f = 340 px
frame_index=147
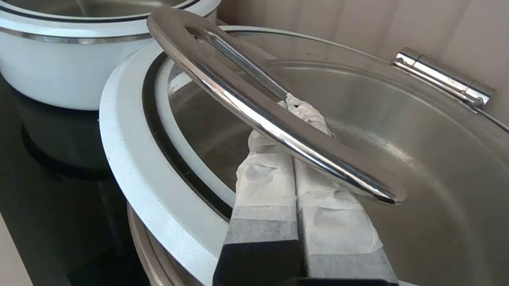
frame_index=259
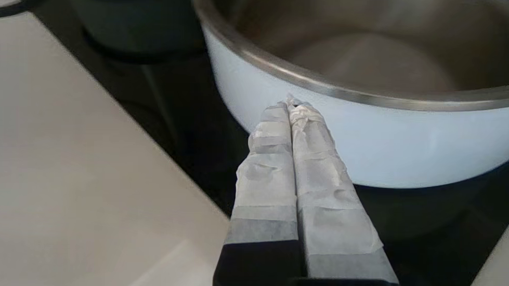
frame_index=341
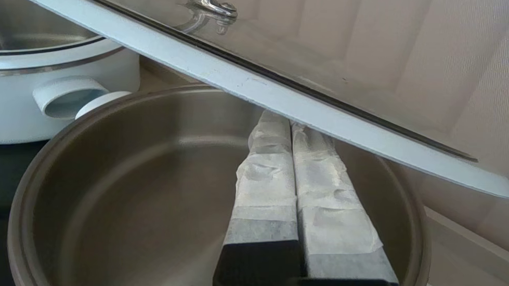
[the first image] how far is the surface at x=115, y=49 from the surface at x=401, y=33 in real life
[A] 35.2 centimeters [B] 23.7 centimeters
A
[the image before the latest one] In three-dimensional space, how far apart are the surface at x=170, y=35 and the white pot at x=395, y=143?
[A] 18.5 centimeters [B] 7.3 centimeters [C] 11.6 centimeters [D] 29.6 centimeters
D
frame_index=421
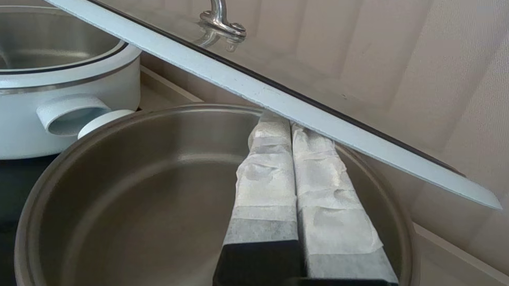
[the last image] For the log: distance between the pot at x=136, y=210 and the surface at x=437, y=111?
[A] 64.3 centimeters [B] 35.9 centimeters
B
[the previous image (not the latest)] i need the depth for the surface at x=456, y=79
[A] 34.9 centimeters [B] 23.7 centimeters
A
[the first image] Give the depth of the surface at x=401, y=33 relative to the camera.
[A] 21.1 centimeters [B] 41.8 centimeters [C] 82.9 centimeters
B
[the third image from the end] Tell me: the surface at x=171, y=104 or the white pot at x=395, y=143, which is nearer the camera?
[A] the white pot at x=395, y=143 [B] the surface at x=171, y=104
A
